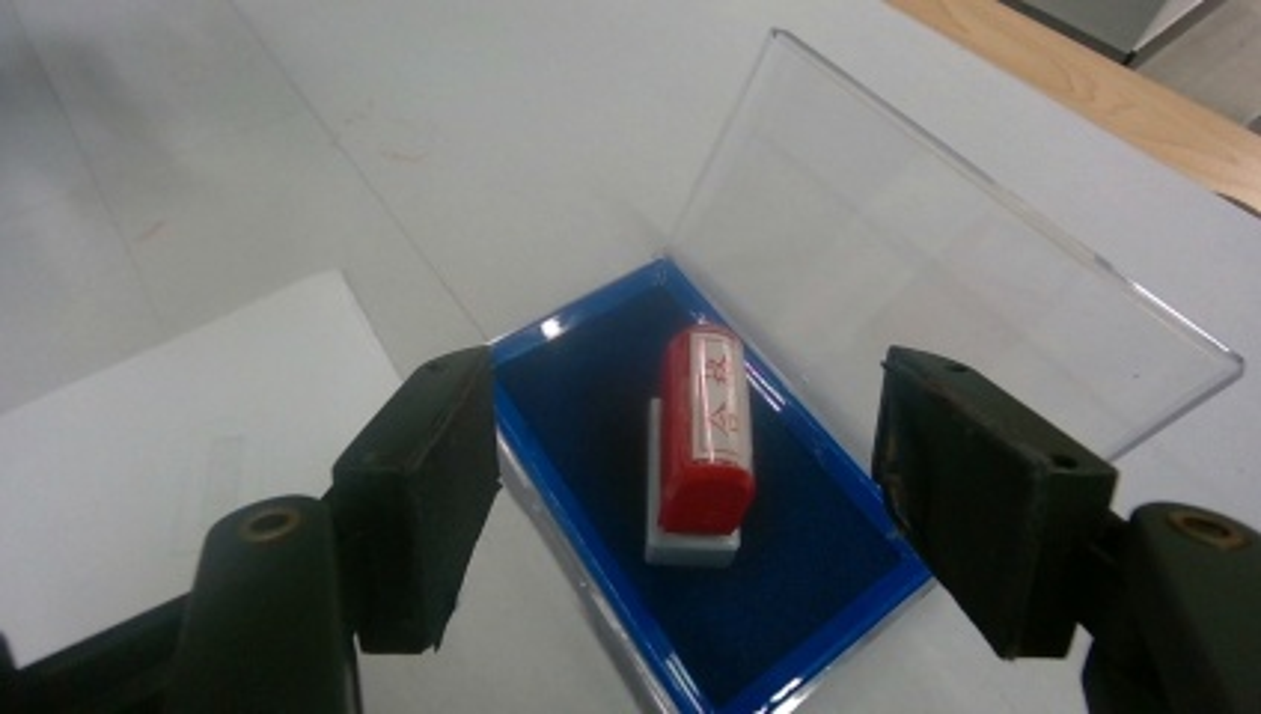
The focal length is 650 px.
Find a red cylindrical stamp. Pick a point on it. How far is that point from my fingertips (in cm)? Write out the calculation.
Where the fingertips would meet: at (680, 406), depth: about 11.2 cm
Red cylindrical stamp: at (706, 441), depth: about 14.2 cm
Ahead = object depth - fingertip depth = 14.2 - 11.2 = 3.0 cm
Right of the fingertips: about 0.8 cm
Down from the fingertips: about 1.0 cm
Total distance = sqrt(ahead^2 + right^2 + down^2) = sqrt(3.0^2 + 0.8^2 + 1.0^2) = 3.3 cm
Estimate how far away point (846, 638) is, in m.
0.164
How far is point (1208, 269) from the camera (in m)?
0.259
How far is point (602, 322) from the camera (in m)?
0.215
